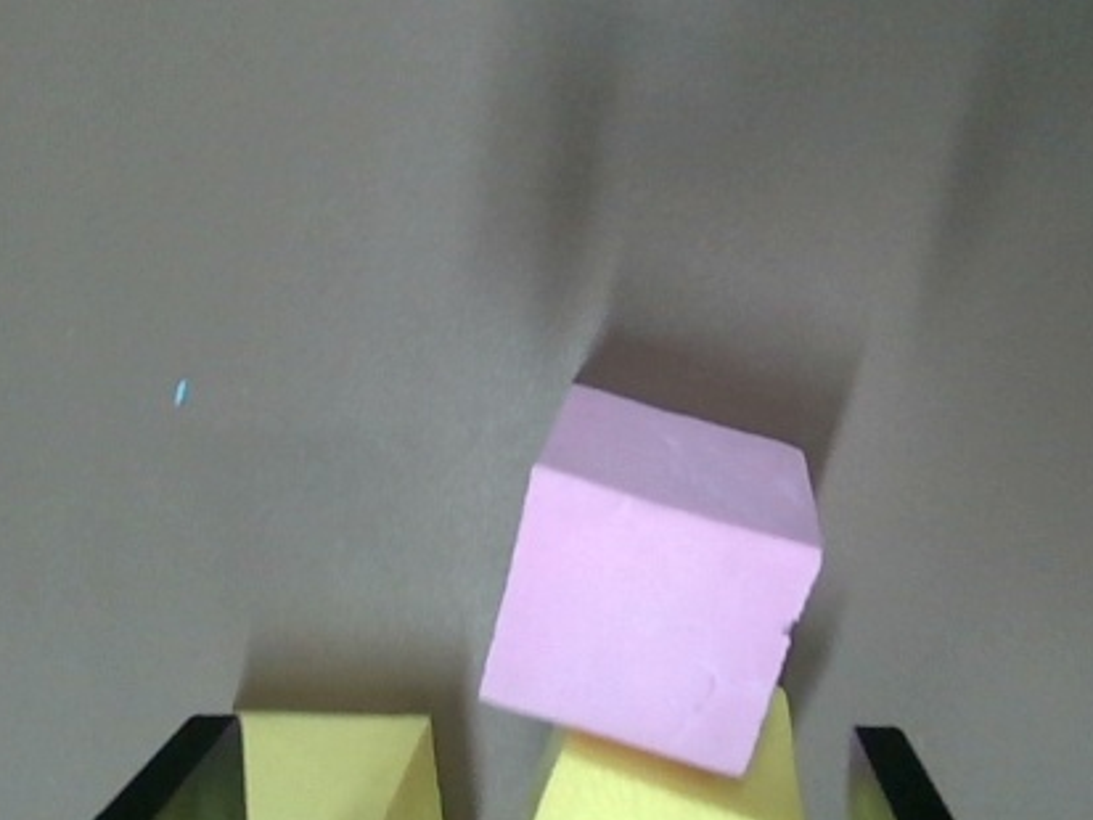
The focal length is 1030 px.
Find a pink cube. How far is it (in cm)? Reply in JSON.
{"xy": [657, 577], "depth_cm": 21.8}
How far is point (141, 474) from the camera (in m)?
0.292
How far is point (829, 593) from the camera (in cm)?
28.1
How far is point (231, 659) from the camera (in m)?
0.306
